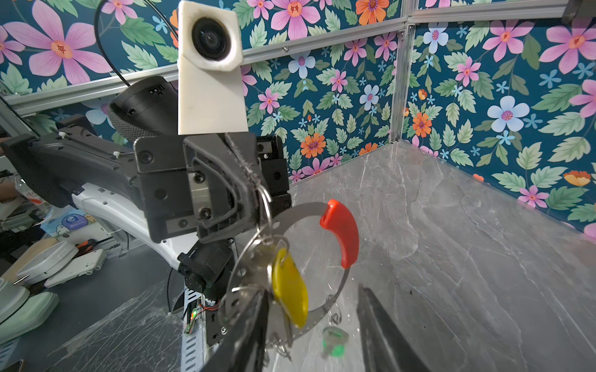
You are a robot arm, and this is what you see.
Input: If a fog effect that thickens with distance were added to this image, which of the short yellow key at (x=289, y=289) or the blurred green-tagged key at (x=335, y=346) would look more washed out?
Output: The blurred green-tagged key.
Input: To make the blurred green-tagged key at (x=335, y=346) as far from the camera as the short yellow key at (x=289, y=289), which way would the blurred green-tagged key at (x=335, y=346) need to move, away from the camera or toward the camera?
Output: Toward the camera.
